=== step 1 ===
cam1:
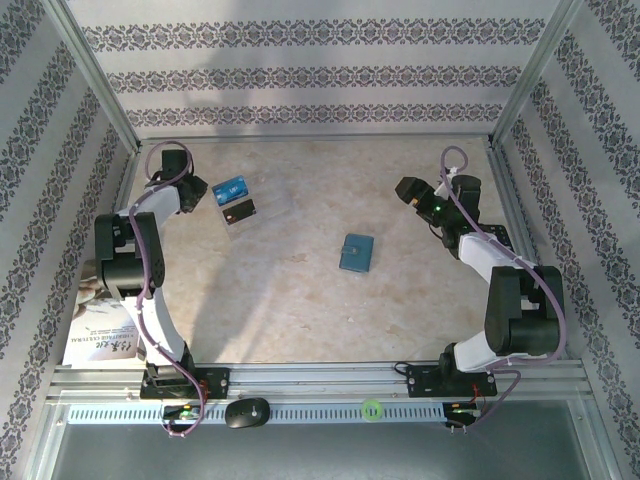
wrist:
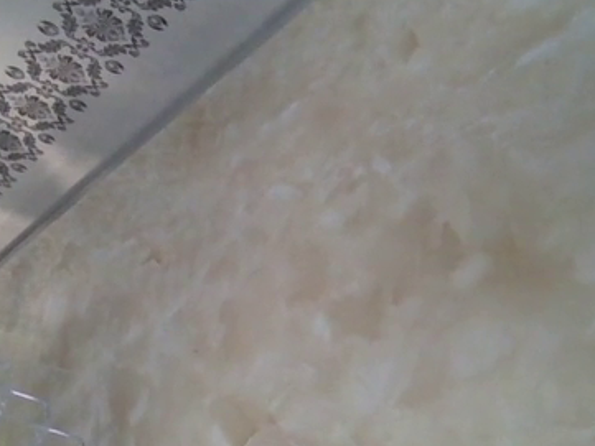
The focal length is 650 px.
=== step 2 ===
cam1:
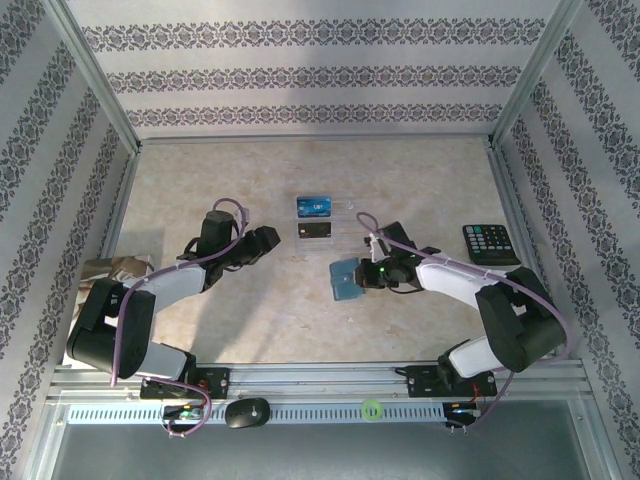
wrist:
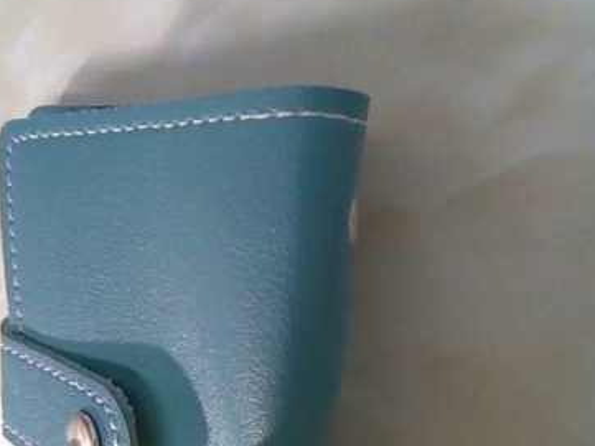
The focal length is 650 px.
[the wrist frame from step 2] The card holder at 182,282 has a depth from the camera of 8.8 centimetres.
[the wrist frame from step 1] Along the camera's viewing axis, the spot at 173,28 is 47.9 centimetres out.
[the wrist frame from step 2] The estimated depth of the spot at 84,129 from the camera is 9.9 centimetres.
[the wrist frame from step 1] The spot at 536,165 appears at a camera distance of 25.5 centimetres.
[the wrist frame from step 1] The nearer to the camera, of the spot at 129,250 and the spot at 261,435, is the spot at 261,435.
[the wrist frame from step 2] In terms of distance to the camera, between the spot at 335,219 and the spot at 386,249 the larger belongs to the spot at 386,249.
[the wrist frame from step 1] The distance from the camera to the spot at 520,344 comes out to 23.3 centimetres.
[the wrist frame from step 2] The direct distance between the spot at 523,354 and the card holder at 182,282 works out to 5.0 centimetres.
